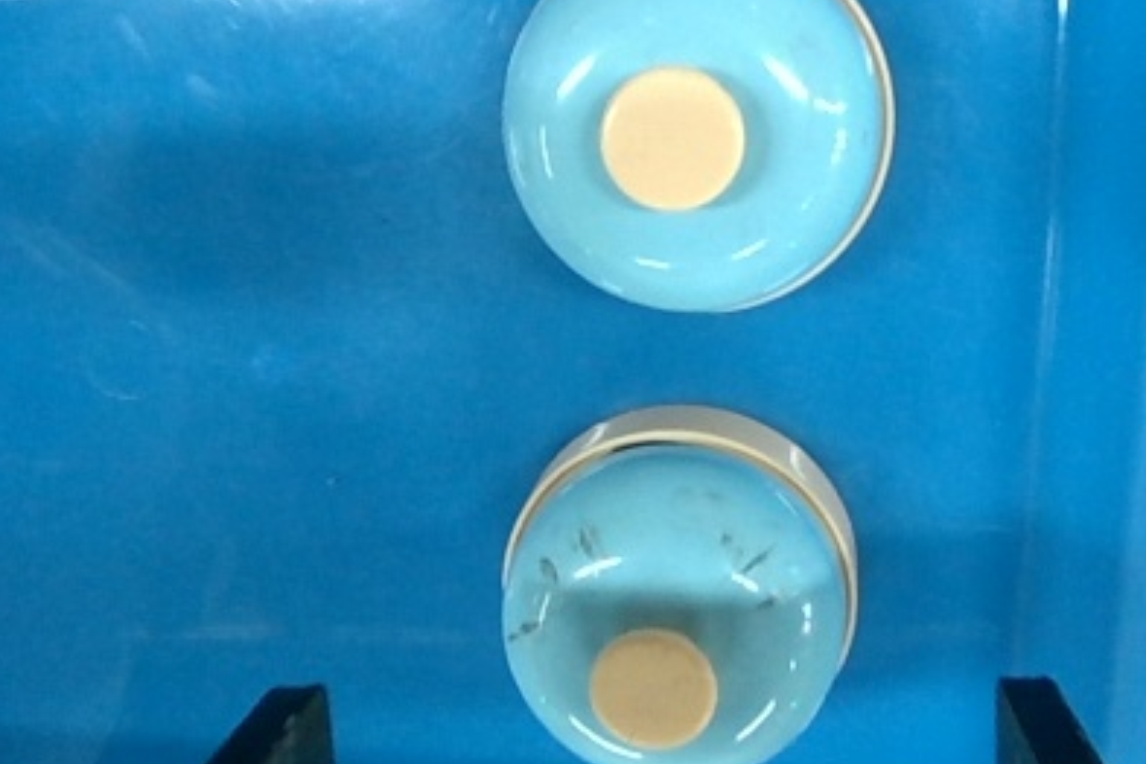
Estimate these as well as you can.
Question: Does the cream button located at 669,123 span more than 40 mm in width?
[a] Yes [b] No
Answer: [b] No

Question: To be horizontally centred in the wrist-camera photo, does the blue tray located at 196,351 need to move right or left?
[a] right [b] left
Answer: [a] right

Question: Moving the cream button located at 669,123 horizontally to reach the blue tray located at 196,351: right or left?
[a] left [b] right
Answer: [a] left

Question: Toward the cream button located at 669,123, does the blue tray located at 196,351 need to move up or down in the image?
[a] down [b] up
Answer: [b] up

